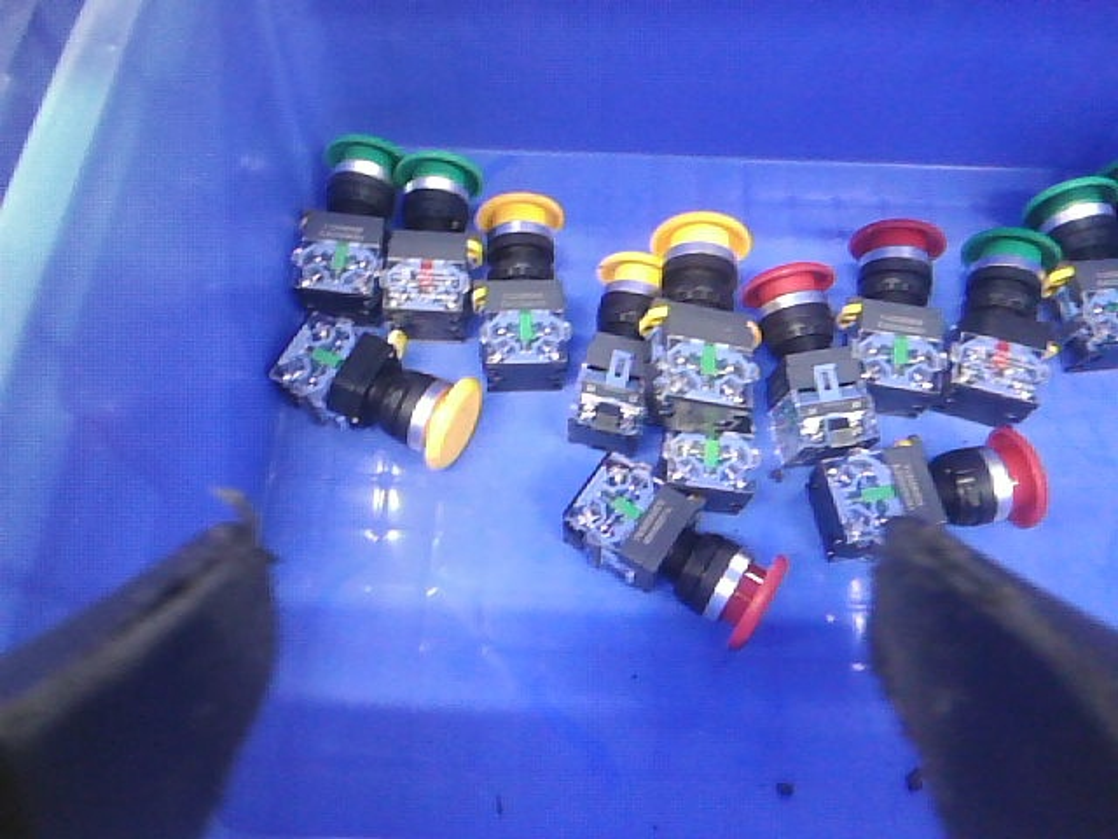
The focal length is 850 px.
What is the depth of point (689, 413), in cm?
31.3
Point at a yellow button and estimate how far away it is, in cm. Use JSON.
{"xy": [451, 423], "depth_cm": 32.7}
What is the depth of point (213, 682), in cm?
9.0
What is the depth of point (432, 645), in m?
0.322
